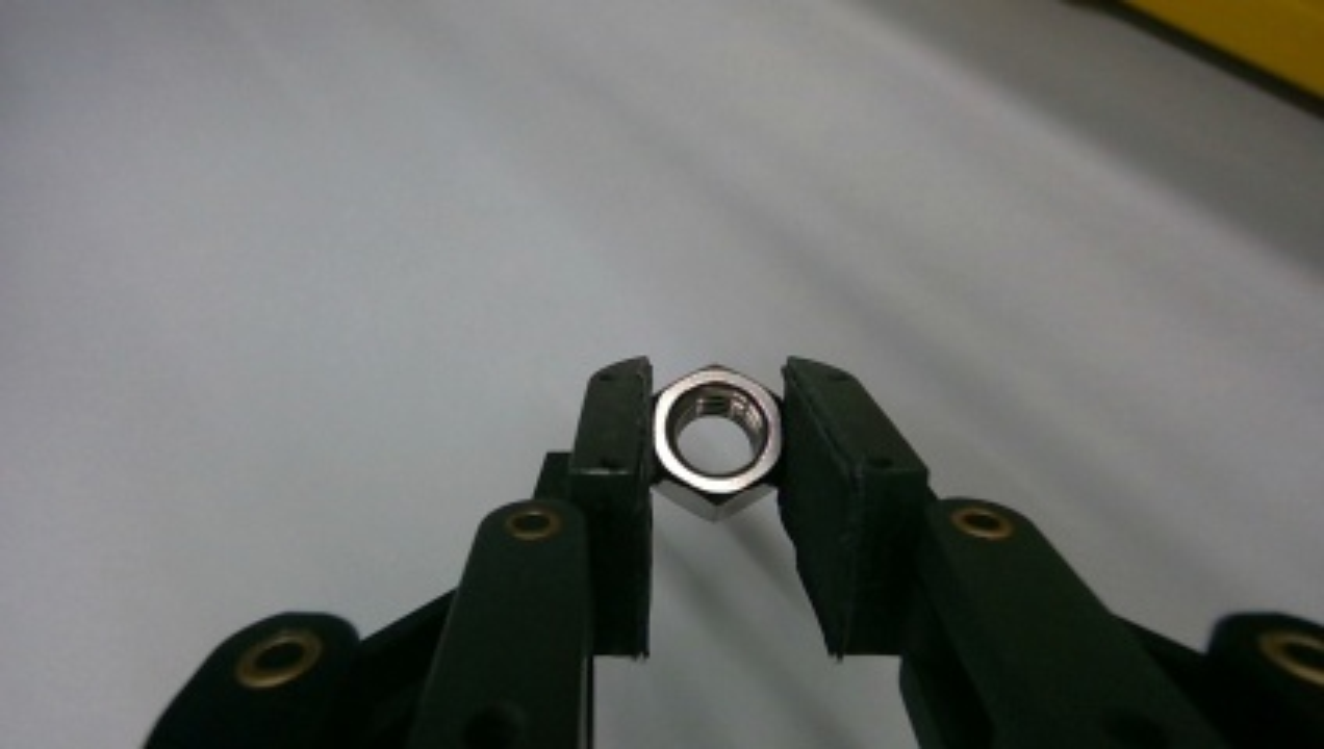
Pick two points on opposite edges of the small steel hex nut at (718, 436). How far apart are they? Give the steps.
Physical span ≈ 2.1 cm
Endpoints: (718, 366), (718, 519)
Apparent span = 519 − 366 = 153 px
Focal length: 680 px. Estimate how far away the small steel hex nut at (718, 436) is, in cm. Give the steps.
Depth = focal length × physical span ÷ apparent span = 680 × 2.1 ÷ 153 = 9.3 cm
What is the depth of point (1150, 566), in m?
0.124
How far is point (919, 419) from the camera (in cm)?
14.1
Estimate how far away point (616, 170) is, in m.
0.181
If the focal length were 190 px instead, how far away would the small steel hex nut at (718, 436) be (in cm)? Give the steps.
Depth = focal length × physical span ÷ apparent span = 190 × 2.1 ÷ 153 = 2.6 cm
